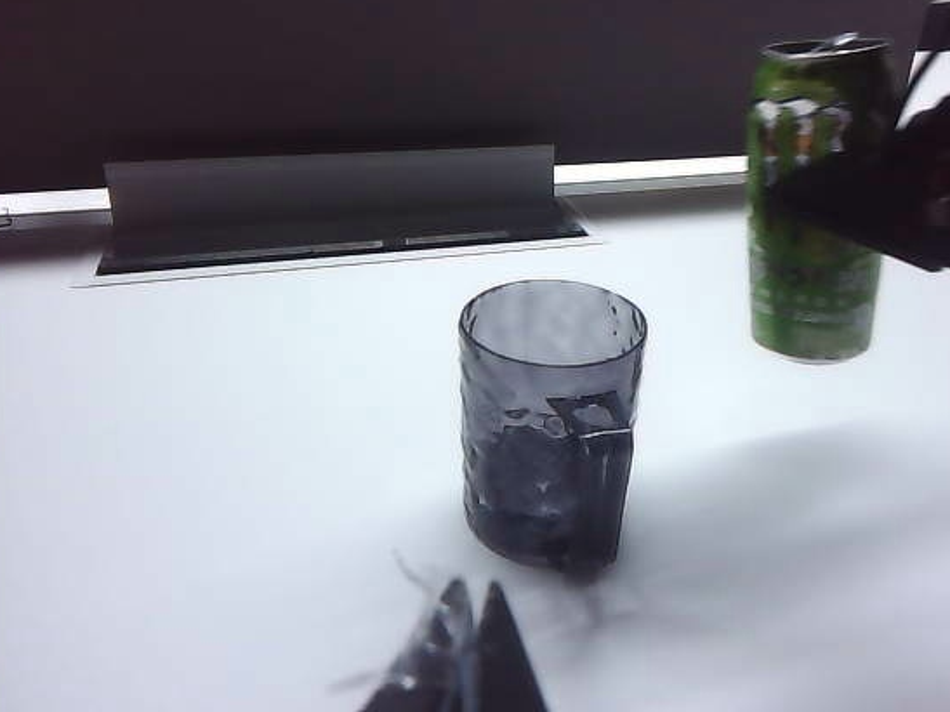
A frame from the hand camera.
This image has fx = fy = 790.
Does reaching the can mean moving the hand left or right? Answer: right
Compute the distance along the gripper's forward axis from the finger tips to the can. Answer: approximately 25.9 cm
